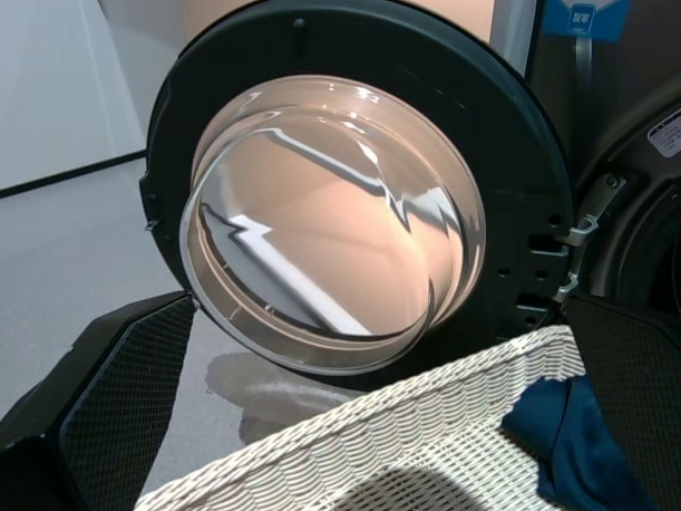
Q1. What's the 3D distance pixel x=300, y=64 to the open porthole door at x=334, y=215 in centimeters? Leave out the unit.
A1. 12.3

Q2. Estimate how far from the lens pixel x=548, y=22 is. (in centimeters) Leave out the unit.
A2. 33.8

